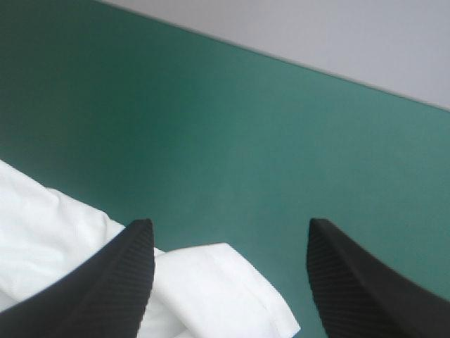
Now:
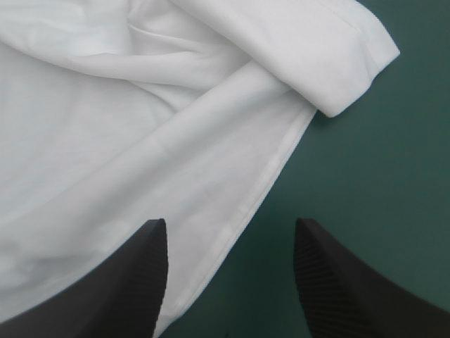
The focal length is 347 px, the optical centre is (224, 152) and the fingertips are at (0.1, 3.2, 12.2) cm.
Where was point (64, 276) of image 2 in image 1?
out of view
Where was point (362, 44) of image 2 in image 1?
[272, 323]
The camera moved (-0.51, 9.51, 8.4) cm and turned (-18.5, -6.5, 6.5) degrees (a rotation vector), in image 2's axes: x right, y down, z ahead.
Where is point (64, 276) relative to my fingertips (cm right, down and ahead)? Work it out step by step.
Same point in image 1: out of view, so can't triangulate
Depth by eye: about 22.4 cm
Right of the camera: about -10.2 cm
Down from the camera: about 7.9 cm
Offset = (right, down, depth) - fingertips = (-10.2, 7.9, 22.4) - (0.1, 3.2, 12.2) = (-10.3, 4.7, 10.2) cm
Between the fingers? no
